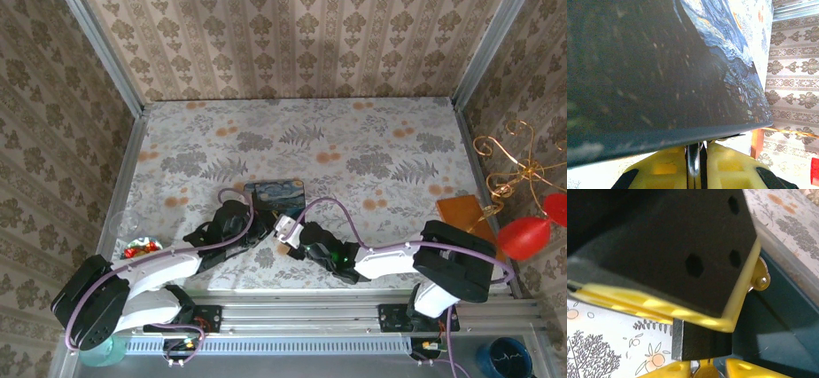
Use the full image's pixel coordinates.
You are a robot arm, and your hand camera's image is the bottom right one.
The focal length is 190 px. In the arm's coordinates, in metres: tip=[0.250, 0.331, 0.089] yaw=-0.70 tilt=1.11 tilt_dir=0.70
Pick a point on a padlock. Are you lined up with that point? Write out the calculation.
Padlock: pixel (700, 342)
Spot straight below the gripper: (709, 368)
Gap right in the picture: about -0.011 m
Gap up in the picture: about 0.004 m
Picture right, in the arm's axes = (cos(yaw), sin(yaw)) = (cos(-0.70), sin(-0.70)) = (0.765, -0.644)
Picture up, in the arm's axes = (-sin(yaw), cos(yaw)) = (0.644, 0.765)
Move = gap right * picture right + gap up * picture up = -0.011 * (0.765, -0.644) + 0.004 * (0.644, 0.765) = (-0.006, 0.010) m
Goal = tip + move = (0.250, 0.331) + (-0.006, 0.010) = (0.244, 0.341) m
Length of the move = sqrt((-0.006)^2 + 0.010^2) = 0.012 m
Lined up (within 0.02 m)? 0.012 < 0.02, so yes
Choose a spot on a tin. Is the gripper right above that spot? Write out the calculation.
Tin: pixel (792, 340)
Spot straight below the gripper: (709, 368)
Gap right in the picture: about 0.030 m
Gap up in the picture: about 0.007 m
Picture right, in the arm's axes = (cos(yaw), sin(yaw)) = (cos(-0.70), sin(-0.70)) = (0.765, -0.644)
Picture up, in the arm's axes = (-sin(yaw), cos(yaw)) = (0.644, 0.765)
Move = gap right * picture right + gap up * picture up = 0.030 * (0.765, -0.644) + 0.007 * (0.644, 0.765) = (0.027, -0.014) m
Goal = tip + move = (0.250, 0.331) + (0.027, -0.014) = (0.277, 0.317) m
Length of the move = sqrt(0.027^2 + (-0.014)^2) = 0.030 m
Lined up (within 0.02 m)? 0.030 >= 0.02, so no
